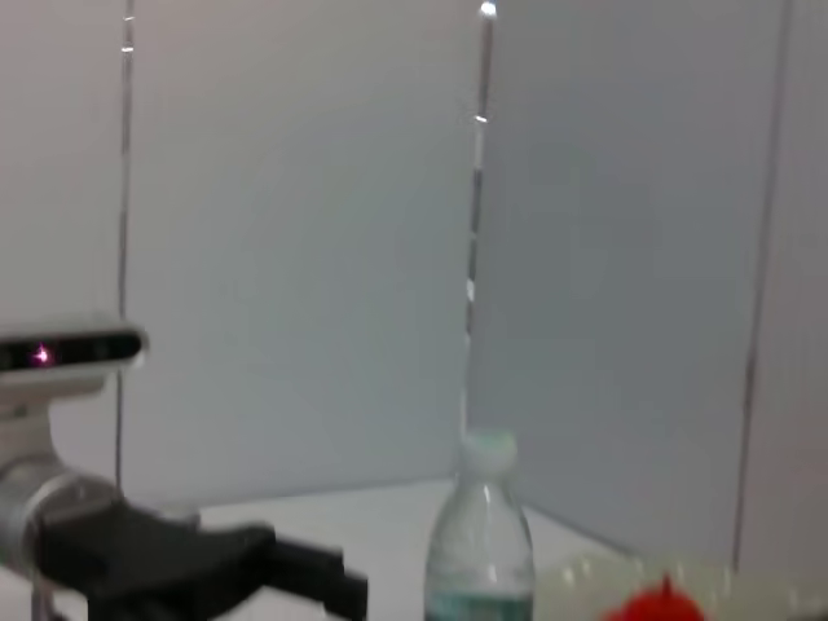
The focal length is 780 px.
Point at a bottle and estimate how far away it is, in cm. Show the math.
Location: (481, 568)
Endpoints: (435, 526), (527, 526)
Size in the image = 527 - 435 = 92 px
Actual size ~ 4.9 cm
Distance = focal length * actual size / size in the image = 780 * 4.9 / 92 = 41.5 cm
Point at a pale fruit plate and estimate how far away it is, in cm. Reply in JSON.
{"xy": [588, 588], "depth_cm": 55.2}
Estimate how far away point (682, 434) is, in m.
0.672
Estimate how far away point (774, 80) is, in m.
0.583
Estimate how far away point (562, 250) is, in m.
0.795
